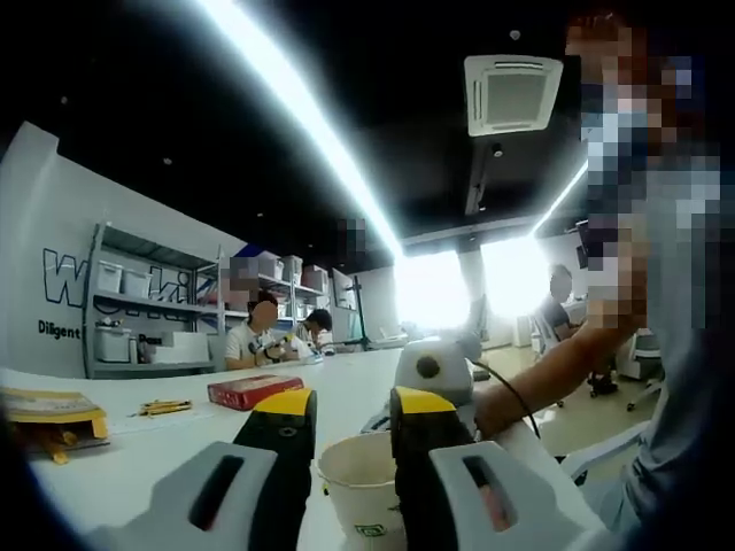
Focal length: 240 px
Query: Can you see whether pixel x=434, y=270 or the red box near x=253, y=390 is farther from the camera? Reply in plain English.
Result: Pixel x=434, y=270 is more distant.
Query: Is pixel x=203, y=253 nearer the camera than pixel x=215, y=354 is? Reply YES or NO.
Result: NO
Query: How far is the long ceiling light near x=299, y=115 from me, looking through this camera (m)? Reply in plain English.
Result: Roughly 1.72 m.
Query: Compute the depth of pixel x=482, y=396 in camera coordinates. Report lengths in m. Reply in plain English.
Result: Roughly 0.26 m.
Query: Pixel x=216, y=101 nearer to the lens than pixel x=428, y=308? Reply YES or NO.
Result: YES
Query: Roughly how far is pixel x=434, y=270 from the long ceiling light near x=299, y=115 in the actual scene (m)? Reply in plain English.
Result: About 4.02 m, straight-line.
